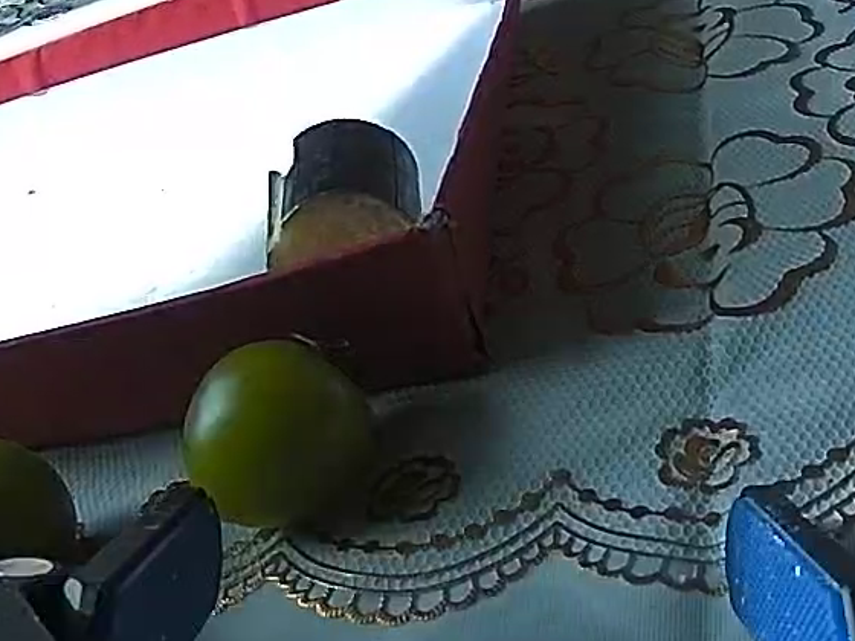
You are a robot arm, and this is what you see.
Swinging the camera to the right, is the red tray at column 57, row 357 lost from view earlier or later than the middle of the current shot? earlier
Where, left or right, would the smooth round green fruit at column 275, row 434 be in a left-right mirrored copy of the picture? right
